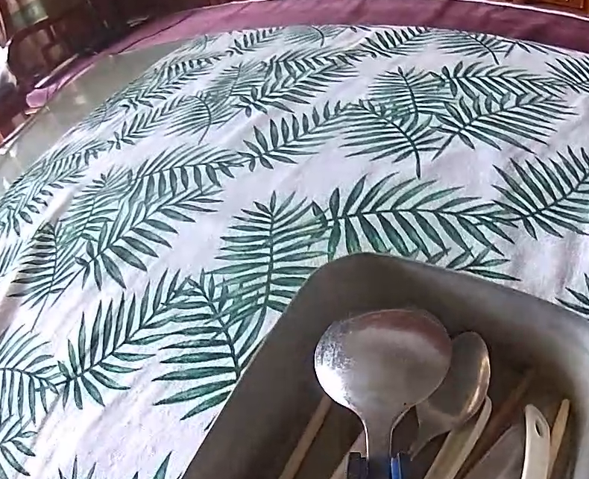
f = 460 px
**Question:** From the camera, how far is the point at (156,144)? Roughly is fine.
**Answer:** 43 cm.

**Question:** From the camera, how far is the point at (458,160)? Roughly is fine.
**Answer:** 30 cm.

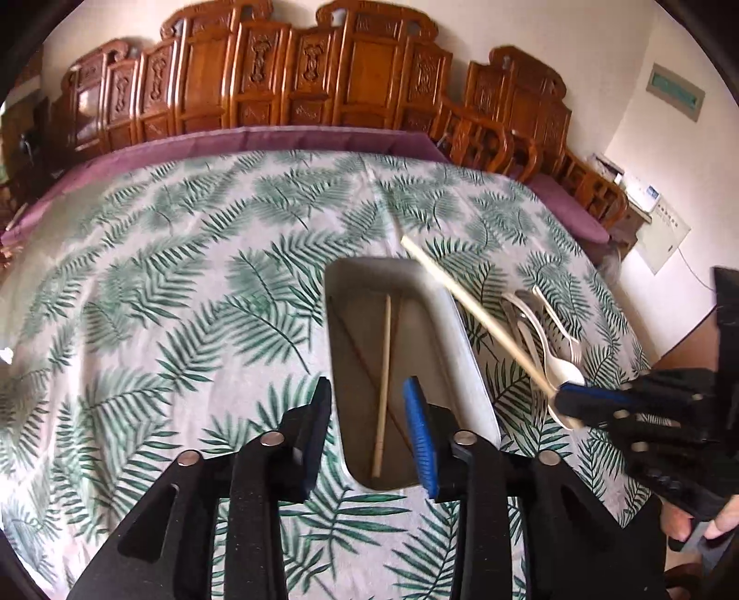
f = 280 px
**Question:** From the camera, how far is the point at (298,381)? Roughly is fine.
**Answer:** 25 cm.

**Question:** From the camera, how far is the point at (199,272)? Roughly is fine.
**Answer:** 30 cm.

